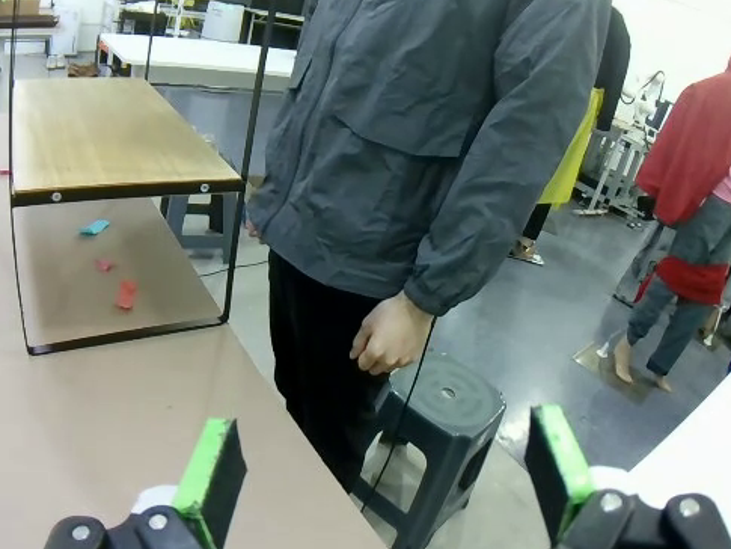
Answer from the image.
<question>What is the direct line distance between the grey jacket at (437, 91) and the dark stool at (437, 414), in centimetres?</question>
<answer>80 cm</answer>
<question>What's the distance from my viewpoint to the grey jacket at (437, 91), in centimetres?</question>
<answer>58 cm</answer>
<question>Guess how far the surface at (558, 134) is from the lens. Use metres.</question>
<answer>0.53 m</answer>
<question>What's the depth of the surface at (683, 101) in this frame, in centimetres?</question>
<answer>189 cm</answer>
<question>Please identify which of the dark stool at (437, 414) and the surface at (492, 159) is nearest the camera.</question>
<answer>the surface at (492, 159)</answer>
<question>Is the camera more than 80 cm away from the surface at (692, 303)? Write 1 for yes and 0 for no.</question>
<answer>1</answer>
